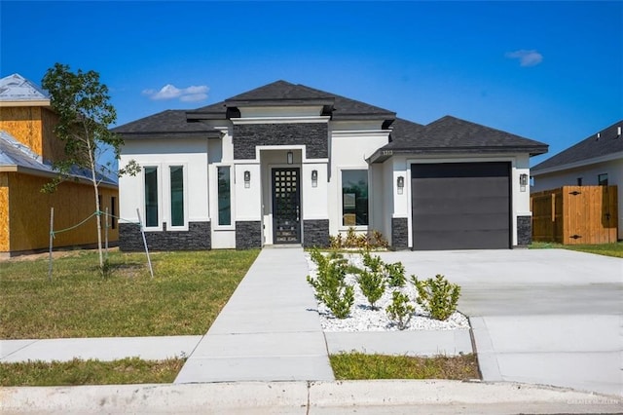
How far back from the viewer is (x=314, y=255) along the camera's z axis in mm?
13797

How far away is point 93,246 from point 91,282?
13988 millimetres

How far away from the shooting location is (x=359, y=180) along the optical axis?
836 inches

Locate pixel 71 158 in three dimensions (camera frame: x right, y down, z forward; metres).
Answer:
(-5.42, -1.11, 13.31)

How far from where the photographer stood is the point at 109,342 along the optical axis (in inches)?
297

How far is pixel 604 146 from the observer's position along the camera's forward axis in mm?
25406

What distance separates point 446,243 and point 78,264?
11.3 m

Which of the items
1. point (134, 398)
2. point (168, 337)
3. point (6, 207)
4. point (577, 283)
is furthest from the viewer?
point (6, 207)

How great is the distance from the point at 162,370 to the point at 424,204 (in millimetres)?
14042

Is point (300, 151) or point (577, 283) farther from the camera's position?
point (300, 151)

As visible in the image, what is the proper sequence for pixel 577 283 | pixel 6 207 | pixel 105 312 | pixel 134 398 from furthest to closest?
pixel 6 207, pixel 577 283, pixel 105 312, pixel 134 398

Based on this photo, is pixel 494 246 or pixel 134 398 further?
pixel 494 246

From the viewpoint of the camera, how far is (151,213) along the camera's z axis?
20.4m

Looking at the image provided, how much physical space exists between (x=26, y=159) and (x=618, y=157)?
21870 millimetres

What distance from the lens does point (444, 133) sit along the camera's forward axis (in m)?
19.7

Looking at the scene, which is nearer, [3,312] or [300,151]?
[3,312]

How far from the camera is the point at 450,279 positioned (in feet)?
41.3

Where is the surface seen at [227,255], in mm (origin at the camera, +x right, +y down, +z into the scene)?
(-2524, 1444, 17656)

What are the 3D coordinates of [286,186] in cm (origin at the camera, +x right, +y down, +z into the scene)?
(-89, -75, 2106)

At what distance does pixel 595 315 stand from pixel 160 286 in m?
7.76

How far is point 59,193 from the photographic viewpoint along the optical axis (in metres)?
22.8

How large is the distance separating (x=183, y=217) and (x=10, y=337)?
1255 centimetres

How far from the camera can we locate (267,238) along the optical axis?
2089cm
